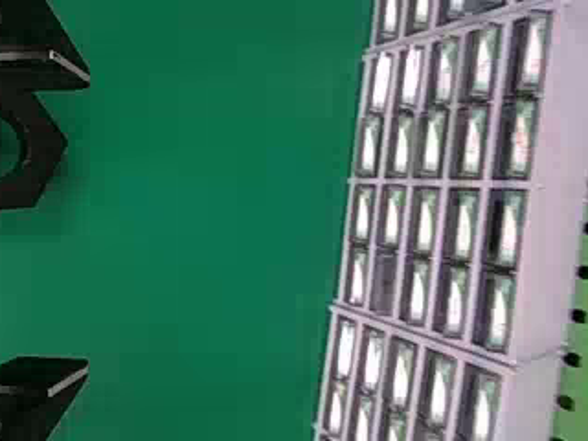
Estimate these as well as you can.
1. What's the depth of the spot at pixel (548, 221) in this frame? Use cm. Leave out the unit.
39.2
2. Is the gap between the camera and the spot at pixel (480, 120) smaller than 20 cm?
No.
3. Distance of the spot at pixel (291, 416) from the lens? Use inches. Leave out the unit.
20.2
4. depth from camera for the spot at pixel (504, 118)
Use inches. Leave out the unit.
15.3
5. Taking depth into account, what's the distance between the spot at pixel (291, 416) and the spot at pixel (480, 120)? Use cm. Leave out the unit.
41.6
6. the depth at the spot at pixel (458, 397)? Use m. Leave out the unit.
0.388
